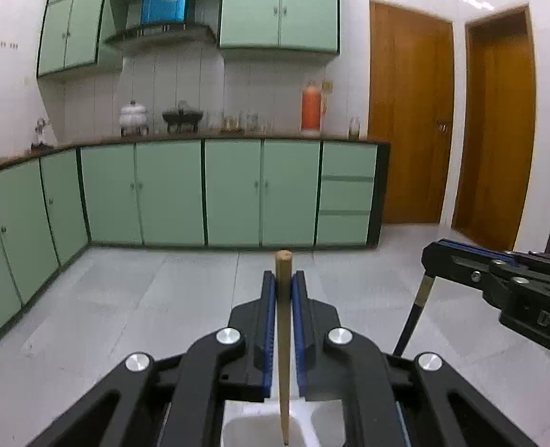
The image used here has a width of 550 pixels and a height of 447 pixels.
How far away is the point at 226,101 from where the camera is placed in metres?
2.111

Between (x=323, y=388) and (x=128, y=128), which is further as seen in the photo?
(x=128, y=128)

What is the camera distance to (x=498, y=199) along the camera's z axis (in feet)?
6.305

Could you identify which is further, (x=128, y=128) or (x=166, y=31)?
(x=128, y=128)

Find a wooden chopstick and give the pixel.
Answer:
(283,350)

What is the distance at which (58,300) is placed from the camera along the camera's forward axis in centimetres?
124.3

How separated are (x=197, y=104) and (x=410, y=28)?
1966mm

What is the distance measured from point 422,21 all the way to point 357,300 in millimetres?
2426

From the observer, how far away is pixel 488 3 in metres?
1.434

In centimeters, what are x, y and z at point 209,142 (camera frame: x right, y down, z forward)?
(-40.3, -49.2, 170.5)

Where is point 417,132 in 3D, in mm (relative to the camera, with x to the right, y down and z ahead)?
(1254, -797, 2273)

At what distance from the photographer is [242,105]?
2127 millimetres

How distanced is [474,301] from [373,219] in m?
0.886

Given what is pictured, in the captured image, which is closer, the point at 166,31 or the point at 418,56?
the point at 166,31

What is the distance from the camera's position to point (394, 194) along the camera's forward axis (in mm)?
2458

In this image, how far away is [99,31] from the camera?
147.1 centimetres

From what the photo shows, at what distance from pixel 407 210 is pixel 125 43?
2749mm

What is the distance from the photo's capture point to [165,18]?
1.599 metres
